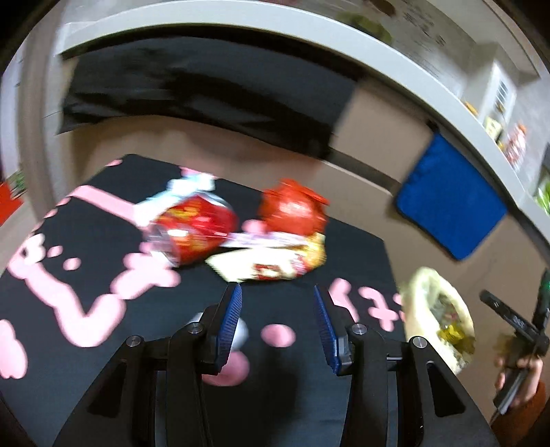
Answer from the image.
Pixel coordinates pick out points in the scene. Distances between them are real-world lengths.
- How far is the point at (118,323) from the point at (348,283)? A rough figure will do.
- About 29 cm, straight-line.
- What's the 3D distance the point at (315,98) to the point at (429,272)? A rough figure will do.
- 39 cm or so.
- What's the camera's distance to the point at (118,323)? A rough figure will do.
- Depth: 15 cm.
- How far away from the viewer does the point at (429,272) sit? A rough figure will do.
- Close to 35 cm.
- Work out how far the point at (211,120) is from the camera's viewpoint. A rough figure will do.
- Depth: 30 cm.
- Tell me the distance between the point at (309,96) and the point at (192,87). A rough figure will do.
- The distance is about 18 cm.
